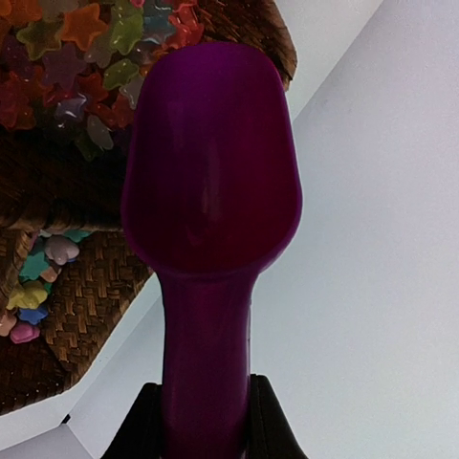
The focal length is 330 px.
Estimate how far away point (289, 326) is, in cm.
40.5
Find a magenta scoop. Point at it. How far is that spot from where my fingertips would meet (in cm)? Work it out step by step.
Where the fingertips would meet: at (193, 397), depth ≈ 9.3 cm
Magenta scoop: at (212, 201), depth ≈ 10.9 cm
Ahead = object depth - fingertip depth = 10.9 - 9.3 = 1.6 cm
Right of the fingertips ≈ 0.6 cm
Down from the fingertips ≈ -6.2 cm
Total distance = √(ahead² + right² + down²) = √(1.6² + 0.6² + (-6.2)²) = 6.4 cm
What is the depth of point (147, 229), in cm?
10.1
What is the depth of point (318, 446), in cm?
36.9
